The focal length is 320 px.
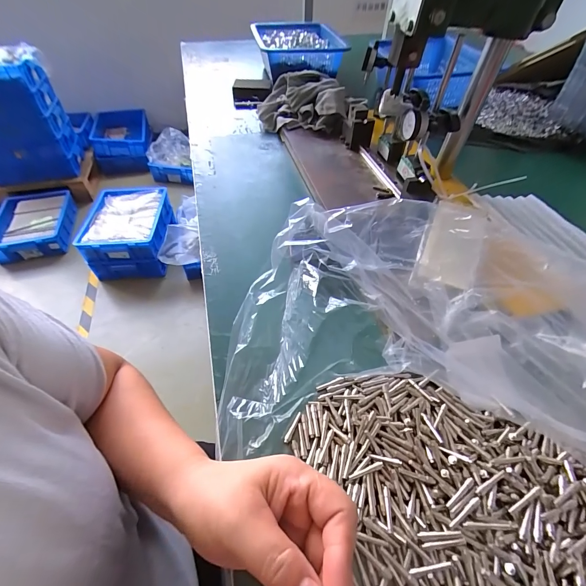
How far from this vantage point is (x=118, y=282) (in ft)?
4.808

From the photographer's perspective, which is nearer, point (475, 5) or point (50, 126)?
point (475, 5)

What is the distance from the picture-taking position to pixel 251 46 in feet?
3.659

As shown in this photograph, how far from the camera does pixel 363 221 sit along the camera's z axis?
0.995ft

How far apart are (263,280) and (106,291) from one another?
1371 millimetres

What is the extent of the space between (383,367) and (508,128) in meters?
0.674

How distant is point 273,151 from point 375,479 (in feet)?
1.960

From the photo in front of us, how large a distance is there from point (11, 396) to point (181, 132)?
2340 mm

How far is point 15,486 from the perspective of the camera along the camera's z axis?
0.564 ft

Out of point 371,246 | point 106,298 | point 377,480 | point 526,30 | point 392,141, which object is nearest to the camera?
point 377,480

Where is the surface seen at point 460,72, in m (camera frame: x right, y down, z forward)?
(0.329, -0.435, 0.626)

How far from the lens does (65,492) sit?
0.199 m

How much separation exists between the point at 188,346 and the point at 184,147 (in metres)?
1.406

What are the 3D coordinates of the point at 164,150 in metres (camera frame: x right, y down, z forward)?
(-0.823, -0.914, 2.041)

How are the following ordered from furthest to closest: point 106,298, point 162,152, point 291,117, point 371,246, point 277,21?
point 162,152, point 106,298, point 277,21, point 291,117, point 371,246

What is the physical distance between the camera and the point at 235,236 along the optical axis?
18.54 inches

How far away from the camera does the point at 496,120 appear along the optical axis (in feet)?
2.279

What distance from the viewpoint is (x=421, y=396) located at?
0.966ft

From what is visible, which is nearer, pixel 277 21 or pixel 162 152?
pixel 277 21

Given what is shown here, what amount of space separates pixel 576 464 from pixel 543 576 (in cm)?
8.8

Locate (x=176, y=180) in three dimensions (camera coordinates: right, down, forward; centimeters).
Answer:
(-75.5, -72.9, 205.1)

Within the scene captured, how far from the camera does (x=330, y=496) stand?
0.618 feet

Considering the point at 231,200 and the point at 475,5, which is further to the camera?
the point at 231,200
